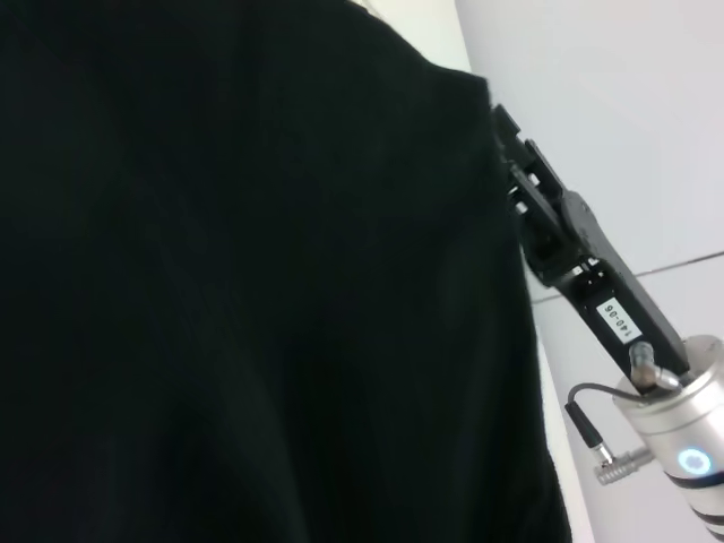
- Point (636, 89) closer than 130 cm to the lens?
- Yes
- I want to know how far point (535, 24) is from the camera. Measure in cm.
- 69.0 cm
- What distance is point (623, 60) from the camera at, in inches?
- 25.8 in
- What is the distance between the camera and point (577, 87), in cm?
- 67.3 cm
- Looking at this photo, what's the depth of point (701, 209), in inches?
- 24.8 in
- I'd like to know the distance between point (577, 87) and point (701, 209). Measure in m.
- 0.163 m
